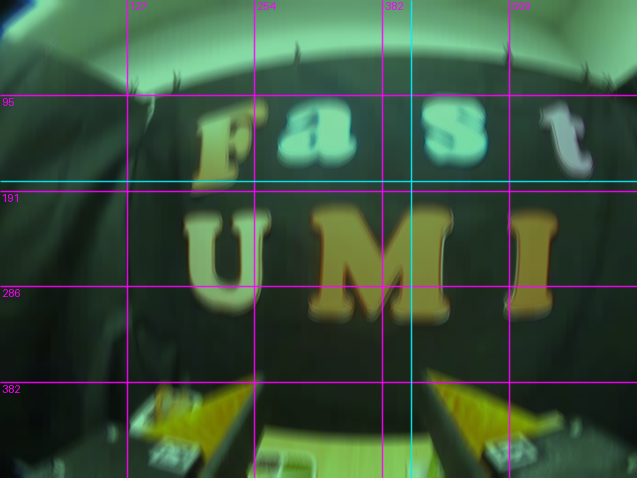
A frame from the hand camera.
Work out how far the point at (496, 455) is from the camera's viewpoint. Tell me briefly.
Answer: I'd estimate 5.3 centimeters.
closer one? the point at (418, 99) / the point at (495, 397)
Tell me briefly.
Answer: The point at (495, 397) is the nearer one.
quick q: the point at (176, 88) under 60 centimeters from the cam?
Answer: no
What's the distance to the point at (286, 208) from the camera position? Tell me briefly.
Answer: Roughly 80.7 centimeters.
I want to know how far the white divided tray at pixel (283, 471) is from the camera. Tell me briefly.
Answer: Its depth is about 44.8 centimeters.
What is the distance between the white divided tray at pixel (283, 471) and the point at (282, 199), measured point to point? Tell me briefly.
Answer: Estimated: 77.5 centimeters.
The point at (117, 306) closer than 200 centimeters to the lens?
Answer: yes
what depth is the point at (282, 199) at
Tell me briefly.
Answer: I'd say 81.5 centimeters.
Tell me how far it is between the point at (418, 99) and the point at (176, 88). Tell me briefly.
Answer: Around 98.6 centimeters.
